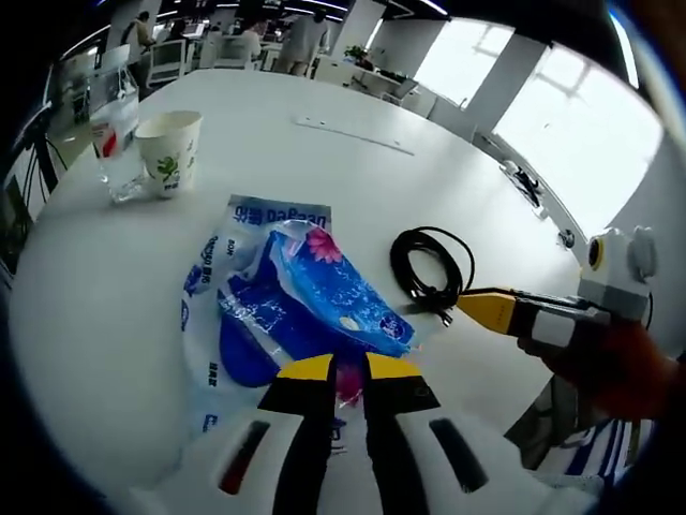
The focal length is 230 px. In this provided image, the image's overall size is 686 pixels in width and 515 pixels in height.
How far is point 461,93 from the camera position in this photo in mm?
2487

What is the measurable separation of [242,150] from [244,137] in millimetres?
44

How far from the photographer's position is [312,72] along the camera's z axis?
7.216ft

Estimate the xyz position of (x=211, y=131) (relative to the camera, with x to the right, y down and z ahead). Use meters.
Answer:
(-0.228, -0.205, 0.280)

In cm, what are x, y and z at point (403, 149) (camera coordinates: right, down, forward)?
(12.8, -25.4, 48.9)

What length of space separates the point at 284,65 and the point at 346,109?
2237 millimetres

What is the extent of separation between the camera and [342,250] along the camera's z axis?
23.1 centimetres

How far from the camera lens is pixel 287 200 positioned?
0.246 meters

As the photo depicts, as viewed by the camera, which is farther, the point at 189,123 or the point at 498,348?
the point at 498,348

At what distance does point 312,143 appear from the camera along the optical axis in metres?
0.349

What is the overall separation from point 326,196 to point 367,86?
12.803 ft

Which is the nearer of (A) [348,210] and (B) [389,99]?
(A) [348,210]

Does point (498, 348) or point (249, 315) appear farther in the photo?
point (498, 348)

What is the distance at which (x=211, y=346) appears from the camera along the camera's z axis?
0.417 ft

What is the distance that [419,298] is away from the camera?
215mm

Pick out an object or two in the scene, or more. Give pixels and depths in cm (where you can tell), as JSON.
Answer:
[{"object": "blue plastic packet", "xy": [310, 300], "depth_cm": 14.3}, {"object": "thin flat strip", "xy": [354, 134], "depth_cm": 43.5}, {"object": "paper cup", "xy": [169, 151], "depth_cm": 14.1}, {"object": "clear plastic cup", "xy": [113, 156]}, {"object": "white table", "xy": [321, 173], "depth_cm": 30.1}, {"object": "coiled black cable", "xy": [429, 267]}]

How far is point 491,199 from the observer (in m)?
0.564
